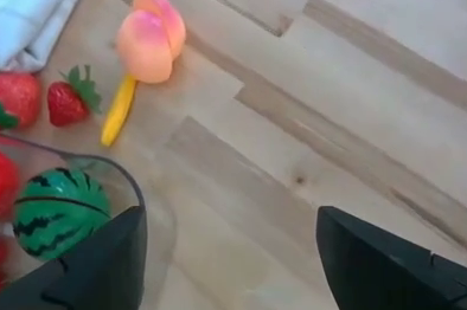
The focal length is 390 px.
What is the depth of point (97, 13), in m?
0.319
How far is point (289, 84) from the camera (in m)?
0.281
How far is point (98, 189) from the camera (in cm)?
25.0
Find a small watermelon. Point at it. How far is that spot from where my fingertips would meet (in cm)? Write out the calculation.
Where the fingertips would meet: pixel (244, 222), depth ≈ 10.9 cm
Small watermelon: pixel (61, 211), depth ≈ 22.9 cm
Ahead = object depth − fingertip depth = 22.9 − 10.9 = 12.0 cm
Right of the fingertips ≈ -9.7 cm
Down from the fingertips ≈ 1.4 cm
Distance = √(ahead² + right² + down²) = √(12.0² + (-9.7)² + 1.4²) = 15.5 cm
